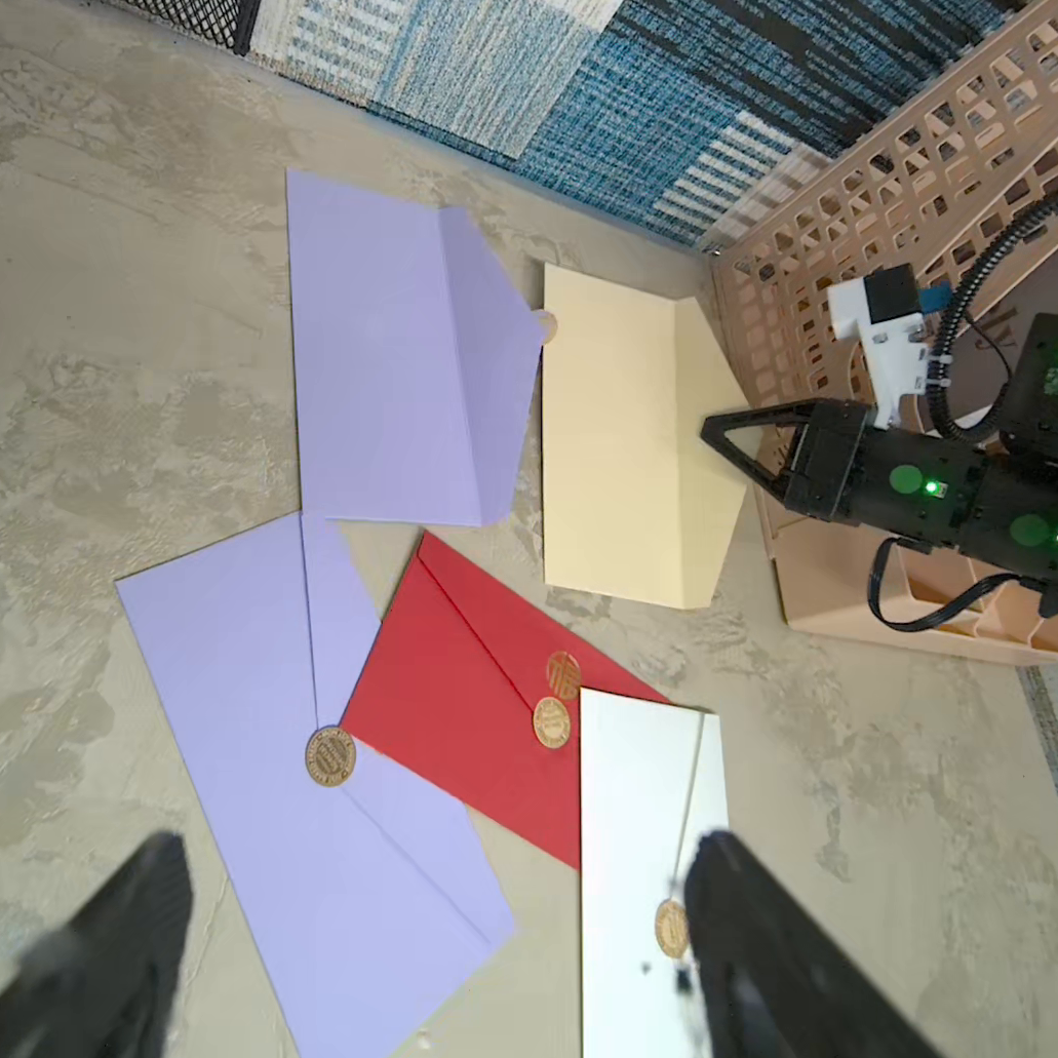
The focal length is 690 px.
1. With the camera turned upside down around its lens axis, which side of the red envelope @ (451,691) would the cream envelope @ (641,495) be on, left or right?
left
2. Putting the purple envelope @ (416,331) into the spot the cream envelope @ (641,495) currently occupies means moving it which way in the image, right or left?
right
